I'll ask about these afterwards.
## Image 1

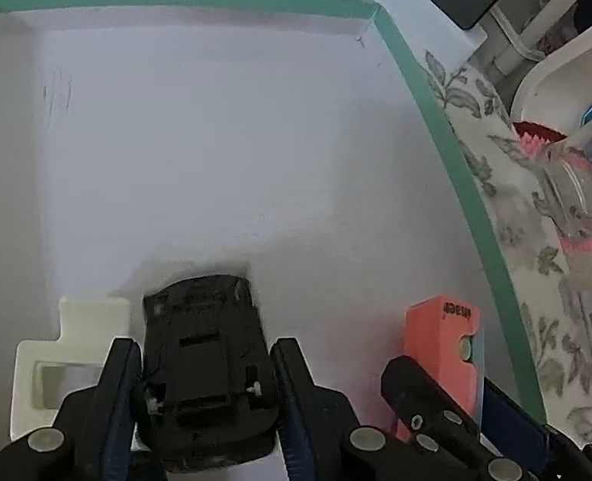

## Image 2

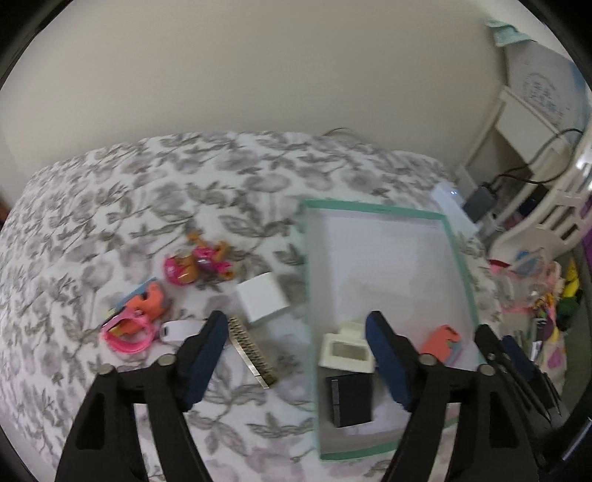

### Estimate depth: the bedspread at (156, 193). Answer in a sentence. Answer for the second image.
The range from the camera to the bedspread at (156, 193) is 12.1 in.

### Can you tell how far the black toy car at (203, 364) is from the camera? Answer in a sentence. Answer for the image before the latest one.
The camera is separated from the black toy car at (203, 364) by 4.2 in.

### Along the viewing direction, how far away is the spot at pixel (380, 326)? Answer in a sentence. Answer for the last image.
Looking through the camera, the spot at pixel (380, 326) is about 3.8 in away.

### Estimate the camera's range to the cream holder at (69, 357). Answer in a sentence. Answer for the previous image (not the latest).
Along the camera's viewing axis, the cream holder at (69, 357) is 5.1 in out.

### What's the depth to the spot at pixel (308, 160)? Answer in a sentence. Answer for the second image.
Seen from the camera, the spot at pixel (308, 160) lies at a depth of 14.6 in.

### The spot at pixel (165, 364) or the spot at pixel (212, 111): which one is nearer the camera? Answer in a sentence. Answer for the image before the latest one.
Weighing the spot at pixel (165, 364) against the spot at pixel (212, 111) for camera distance, the nearer is the spot at pixel (165, 364).

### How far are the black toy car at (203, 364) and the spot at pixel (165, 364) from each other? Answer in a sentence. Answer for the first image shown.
The Euclidean distance from the black toy car at (203, 364) to the spot at pixel (165, 364) measures 0.4 in.

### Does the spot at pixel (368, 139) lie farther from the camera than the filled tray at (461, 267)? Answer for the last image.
yes

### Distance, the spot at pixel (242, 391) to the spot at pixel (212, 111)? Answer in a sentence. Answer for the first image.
Taking depth into account, the spot at pixel (242, 391) and the spot at pixel (212, 111) are 6.1 in apart.

